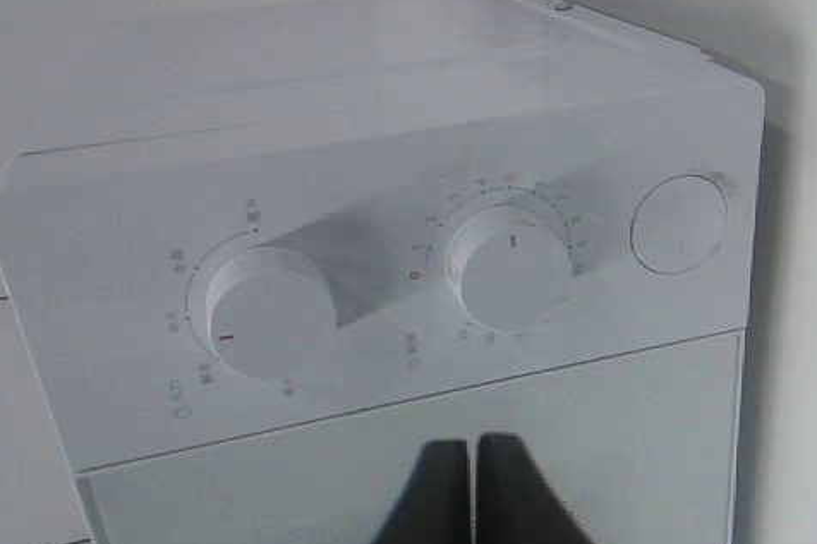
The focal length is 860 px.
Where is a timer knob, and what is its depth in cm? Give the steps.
Pixel: (508, 265)
Edge pixels: (463, 225), (547, 308)
Apparent size = √((547 - 463)² + (308 - 225)²) = 118 px
Physical size ≈ 3.8 cm
Depth = focal length · physical size / apparent size = 860 · 3.8 / 118 = 27.7 cm
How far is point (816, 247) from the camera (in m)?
0.29
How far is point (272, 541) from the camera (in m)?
0.30
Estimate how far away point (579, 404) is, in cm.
31.2
